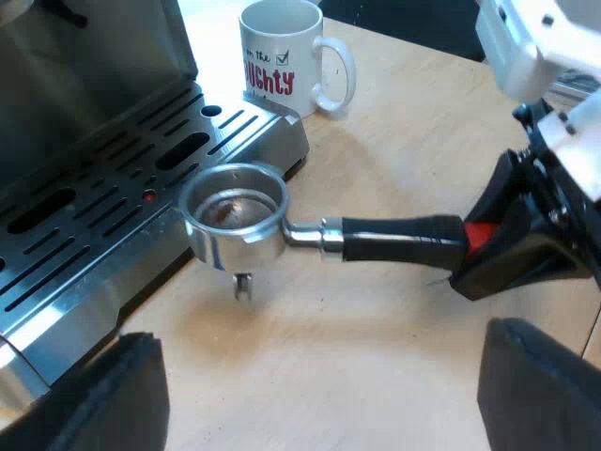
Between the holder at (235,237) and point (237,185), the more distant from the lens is point (237,185).
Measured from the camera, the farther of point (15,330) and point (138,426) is point (15,330).
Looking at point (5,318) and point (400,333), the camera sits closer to point (5,318).
